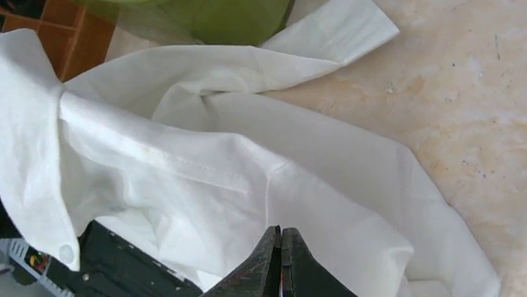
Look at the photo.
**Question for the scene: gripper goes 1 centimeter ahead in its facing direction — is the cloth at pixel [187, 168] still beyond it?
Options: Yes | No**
Yes

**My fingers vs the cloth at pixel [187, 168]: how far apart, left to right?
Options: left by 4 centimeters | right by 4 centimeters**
left by 4 centimeters

